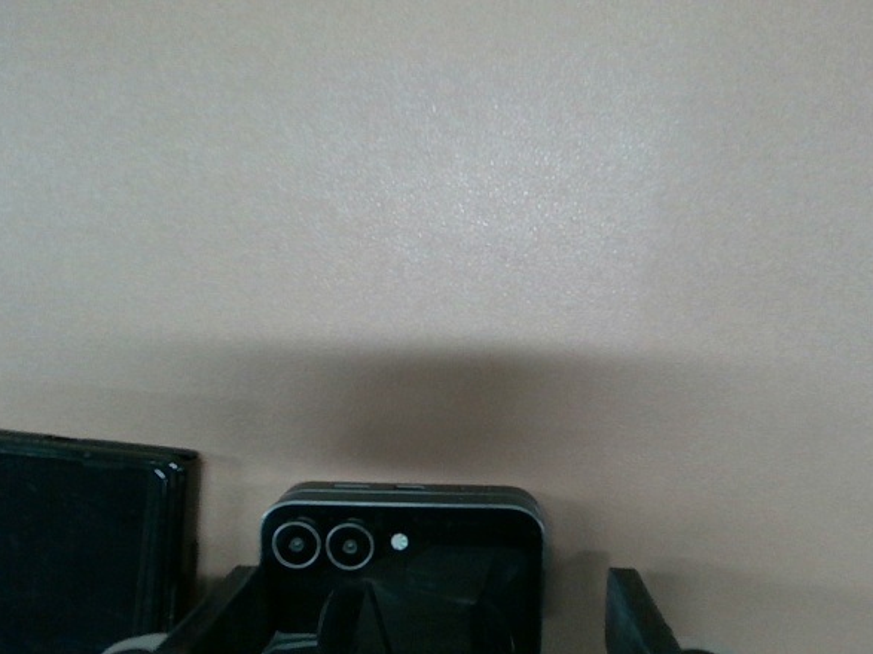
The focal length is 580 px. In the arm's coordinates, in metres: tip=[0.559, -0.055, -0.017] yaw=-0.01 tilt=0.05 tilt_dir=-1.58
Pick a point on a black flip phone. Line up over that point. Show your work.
Black flip phone: at (403, 586)
Going straight down, the gripper lands at: (438, 581)
Error right in the picture ≈ -0.007 m
Error up in the picture ≈ 0.011 m
Picture right, in the arm's axes = (cos(yaw), sin(yaw)) = (cos(-0.01), sin(-0.01)) = (1.000, -0.010)
Picture up, in the arm's axes = (-sin(yaw), cos(yaw)) = (0.010, 1.000)
Move = error right × picture right + error up × picture up = -0.007 × (1.000, -0.010) + 0.011 × (0.010, 1.000) = (-0.007, 0.011) m
Target = tip + move = (0.559, -0.055) + (-0.007, 0.011) = (0.552, -0.044) m
Distance to move = √((-0.007)² + 0.011²) = 0.013 m
Lined up before moving (within 0.02 m)? 0.013 < 0.02, so yes
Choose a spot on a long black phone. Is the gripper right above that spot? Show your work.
Long black phone: at (84, 550)
Going straight down, the gripper lands at: (438, 581)
Error right in the picture ≈ -0.088 m
Error up in the picture ≈ 0.019 m
Picture right, in the arm's axes = (cos(yaw), sin(yaw)) = (cos(-0.01), sin(-0.01)) = (1.000, -0.010)
Picture up, in the arm's axes = (-sin(yaw), cos(yaw)) = (0.010, 1.000)
Move = error right × picture right + error up × picture up = -0.088 × (1.000, -0.010) + 0.019 × (0.010, 1.000) = (-0.088, 0.020) m
Target = tip + move = (0.559, -0.055) + (-0.088, 0.020) = (0.471, -0.035) m
Distance to move = √((-0.088)² + 0.020²) = 0.090 m
Lined up (within 0.02 m)? 0.090 ≥ 0.02, so no
